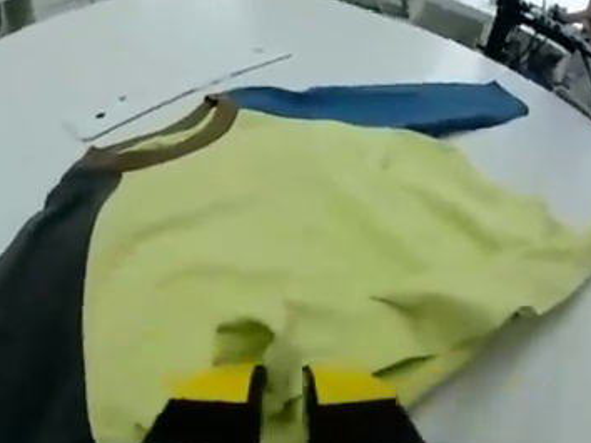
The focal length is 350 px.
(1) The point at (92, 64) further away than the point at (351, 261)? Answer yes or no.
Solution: Yes.
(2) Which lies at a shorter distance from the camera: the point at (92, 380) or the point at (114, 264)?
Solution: point at (92, 380)
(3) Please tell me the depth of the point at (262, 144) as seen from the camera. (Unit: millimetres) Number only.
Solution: 266
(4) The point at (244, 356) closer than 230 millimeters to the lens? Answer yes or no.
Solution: Yes.
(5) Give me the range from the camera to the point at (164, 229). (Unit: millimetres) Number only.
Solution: 198
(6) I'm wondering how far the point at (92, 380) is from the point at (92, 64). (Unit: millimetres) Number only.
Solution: 409
